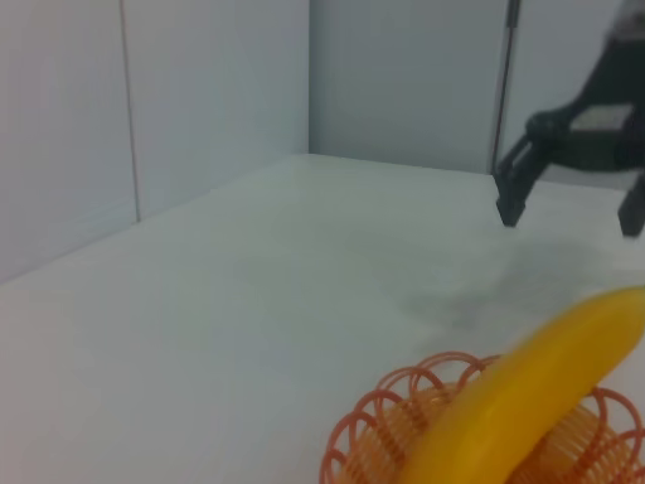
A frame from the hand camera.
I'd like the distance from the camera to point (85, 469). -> Close to 0.385 meters.
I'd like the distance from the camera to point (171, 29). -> Close to 0.742 meters.
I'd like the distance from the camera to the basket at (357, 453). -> Close to 0.341 meters.
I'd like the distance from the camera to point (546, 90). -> Close to 0.928 meters.
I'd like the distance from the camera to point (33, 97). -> Close to 0.592 meters.
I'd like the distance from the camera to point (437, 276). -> Close to 0.636 meters.
